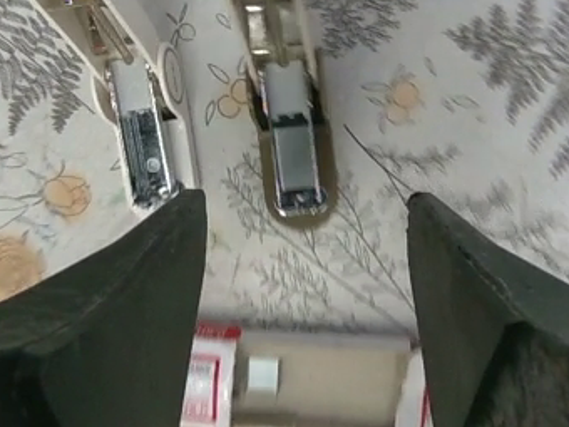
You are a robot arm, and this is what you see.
the carton seen at <320, 385> fingertip range	13 centimeters
